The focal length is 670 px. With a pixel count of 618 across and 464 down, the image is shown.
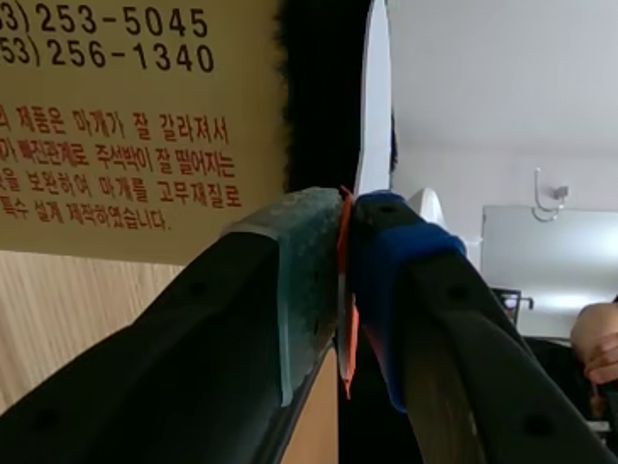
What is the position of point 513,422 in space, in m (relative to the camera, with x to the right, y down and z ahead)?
(0.021, 0.019, 0.066)

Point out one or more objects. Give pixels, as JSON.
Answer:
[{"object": "paddle", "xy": [375, 100]}]

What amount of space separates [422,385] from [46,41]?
0.117 m

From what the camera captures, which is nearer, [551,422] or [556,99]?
[551,422]

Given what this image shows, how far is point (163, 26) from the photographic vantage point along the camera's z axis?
0.145 meters

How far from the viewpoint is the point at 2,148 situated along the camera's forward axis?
179 millimetres

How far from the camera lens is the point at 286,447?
0.579m

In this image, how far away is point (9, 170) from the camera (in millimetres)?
183

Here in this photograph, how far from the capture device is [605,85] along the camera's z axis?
6.151 feet

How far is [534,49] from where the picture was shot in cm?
177.6

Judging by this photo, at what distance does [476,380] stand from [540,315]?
277.9 centimetres

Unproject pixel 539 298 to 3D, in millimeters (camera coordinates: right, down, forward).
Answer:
(945, 278, 2637)

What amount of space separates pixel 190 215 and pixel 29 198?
0.046 m

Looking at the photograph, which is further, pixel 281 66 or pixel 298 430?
pixel 298 430

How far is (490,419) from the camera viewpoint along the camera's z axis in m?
0.066

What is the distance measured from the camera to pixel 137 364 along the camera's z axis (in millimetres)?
75

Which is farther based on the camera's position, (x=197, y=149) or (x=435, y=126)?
(x=435, y=126)

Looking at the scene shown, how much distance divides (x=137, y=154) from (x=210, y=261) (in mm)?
81
